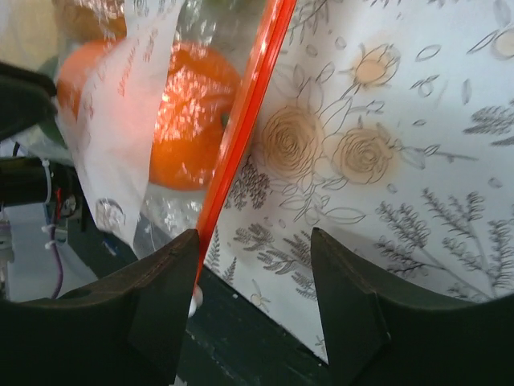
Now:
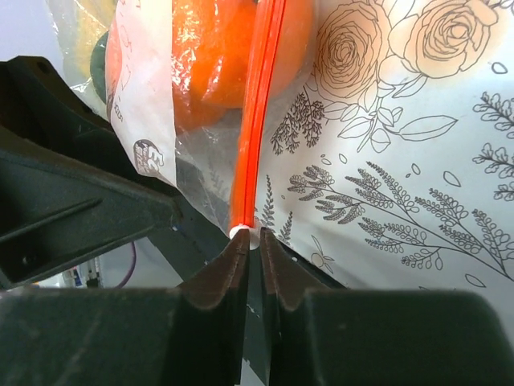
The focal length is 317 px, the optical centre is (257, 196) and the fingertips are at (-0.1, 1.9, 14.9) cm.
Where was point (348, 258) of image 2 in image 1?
[282, 301]
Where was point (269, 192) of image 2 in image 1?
[216, 238]
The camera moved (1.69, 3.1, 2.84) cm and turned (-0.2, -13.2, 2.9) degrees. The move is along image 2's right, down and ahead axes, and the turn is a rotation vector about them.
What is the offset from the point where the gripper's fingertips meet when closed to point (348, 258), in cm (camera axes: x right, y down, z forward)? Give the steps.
In image 1: (282, 301)
Lens distortion: small
With the camera's turn undone = (282, 301) rotated by (0.2, 13.2, -2.9) degrees = (364, 301)
Disparity in y = 301 - 258 = 43 px
Pixels from centre = 301 - 196 = 105 px
Depth = (focal length * move down - pixels from centre * move ahead) / disparity = (317 * 3.1 - 105 * 2.84) / 43 = (982.7 - 298.2) / 43 = 684.5 / 43 = 15.9 cm
Right of the camera = (x - centre x) * depth / focal length = (348 - 257) * 15.9 / 317 = 4.6 cm
Down from the camera = (y - centre y) * depth / focal length = (258 - 196) * 15.9 / 317 = 3.1 cm
From the fingertips = (right, down, depth) - fingertips = (4.6, 3.1, 15.9) - (-0.1, 1.9, 14.9) = (4.7, 1.2, 1.0) cm
Between the fingers? maybe
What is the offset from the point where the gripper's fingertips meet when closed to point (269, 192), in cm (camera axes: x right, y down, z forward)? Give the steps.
In image 1: (216, 238)
Lens distortion: small
With the camera's turn undone = (216, 238) rotated by (0.2, 13.2, -2.9) degrees = (291, 237)
Disparity in y = 237 - 192 = 45 px
Pixels from centre = 237 - 196 = 41 px
Depth = (focal length * move down - pixels from centre * move ahead) / disparity = (317 * 3.1 - 41 * 2.84) / 45 = (982.7 - 116.44) / 45 = 866.26 / 45 = 19.3 cm
Right of the camera = (x - centre x) * depth / focal length = (269 - 257) * 19.3 / 317 = 0.7 cm
Down from the camera = (y - centre y) * depth / focal length = (192 - 196) * 19.3 / 317 = -0.2 cm
From the fingertips = (right, down, depth) - fingertips = (0.7, -0.2, 19.3) - (-0.1, 1.9, 14.9) = (0.8, -2.1, 4.4) cm
Between the fingers? no
